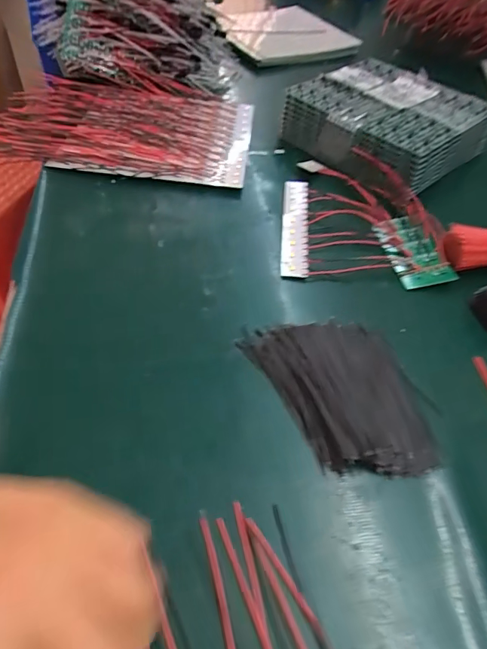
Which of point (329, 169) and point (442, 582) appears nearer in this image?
point (442, 582)

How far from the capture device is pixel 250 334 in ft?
1.175

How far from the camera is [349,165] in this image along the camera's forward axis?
0.513 m

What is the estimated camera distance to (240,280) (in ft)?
1.318

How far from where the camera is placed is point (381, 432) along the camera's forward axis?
0.294 metres

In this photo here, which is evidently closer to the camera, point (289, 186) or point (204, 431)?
point (204, 431)

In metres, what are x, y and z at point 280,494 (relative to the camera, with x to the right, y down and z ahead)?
(0.023, 0.107, 0.278)

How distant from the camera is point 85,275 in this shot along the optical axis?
39.5 centimetres

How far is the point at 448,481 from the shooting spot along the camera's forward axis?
0.950 ft

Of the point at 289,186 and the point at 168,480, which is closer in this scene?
the point at 168,480

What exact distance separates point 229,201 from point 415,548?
1.190 ft

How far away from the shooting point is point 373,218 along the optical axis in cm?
46.1

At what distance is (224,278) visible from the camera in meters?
0.401

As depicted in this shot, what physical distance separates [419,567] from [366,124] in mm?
437

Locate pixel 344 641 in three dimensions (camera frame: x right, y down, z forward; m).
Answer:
(0.053, 0.166, 0.231)

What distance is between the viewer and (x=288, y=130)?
22.25 inches

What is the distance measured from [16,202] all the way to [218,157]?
0.618m

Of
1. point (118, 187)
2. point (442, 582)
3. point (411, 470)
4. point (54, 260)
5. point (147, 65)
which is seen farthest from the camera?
point (147, 65)

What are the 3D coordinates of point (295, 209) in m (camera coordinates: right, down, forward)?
(0.056, -0.124, 0.475)

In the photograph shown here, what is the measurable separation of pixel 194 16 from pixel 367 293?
1.659 ft

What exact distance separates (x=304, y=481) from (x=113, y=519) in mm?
133

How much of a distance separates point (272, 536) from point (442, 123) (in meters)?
0.479

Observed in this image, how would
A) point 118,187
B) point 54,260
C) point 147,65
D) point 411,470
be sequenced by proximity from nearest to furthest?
point 411,470, point 54,260, point 118,187, point 147,65
